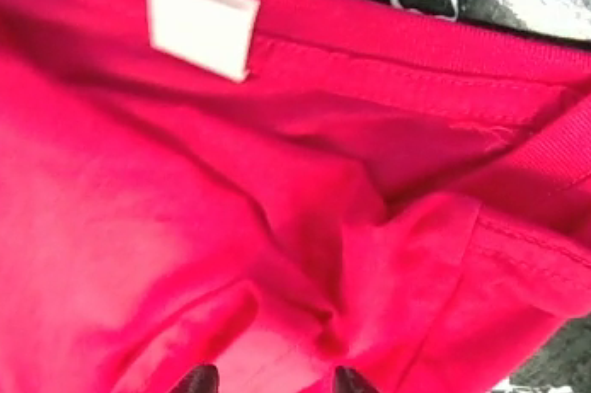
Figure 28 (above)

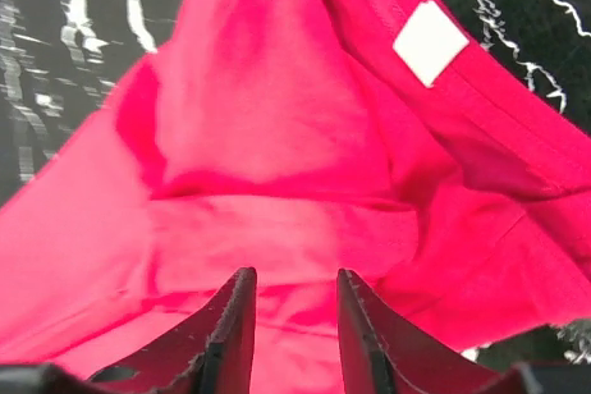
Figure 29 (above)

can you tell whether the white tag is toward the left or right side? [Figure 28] Left.
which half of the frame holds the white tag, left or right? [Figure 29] Right.
